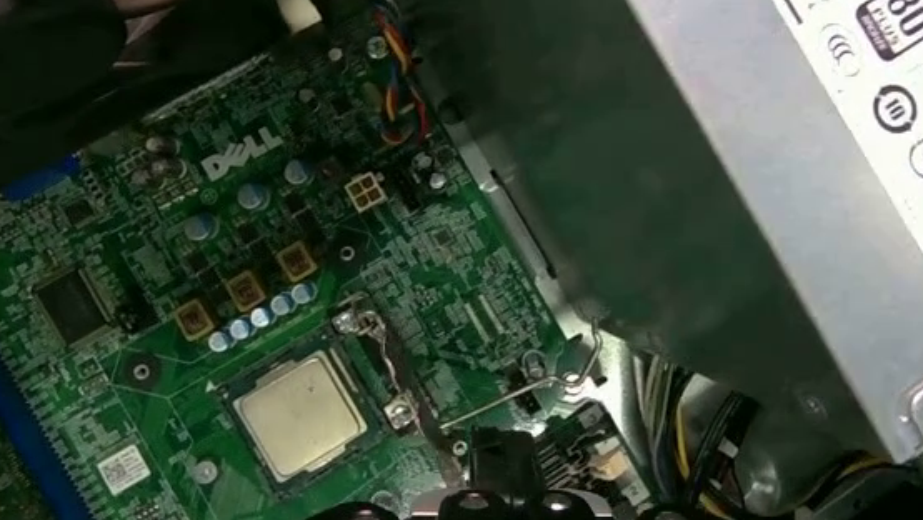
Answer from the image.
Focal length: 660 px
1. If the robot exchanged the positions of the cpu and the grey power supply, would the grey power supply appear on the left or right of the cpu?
left
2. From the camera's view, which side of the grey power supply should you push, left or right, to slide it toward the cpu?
right
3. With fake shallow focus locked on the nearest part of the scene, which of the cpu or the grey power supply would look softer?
the cpu
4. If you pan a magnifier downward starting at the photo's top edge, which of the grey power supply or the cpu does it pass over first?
the grey power supply
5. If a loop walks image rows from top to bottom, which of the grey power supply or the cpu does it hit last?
the cpu
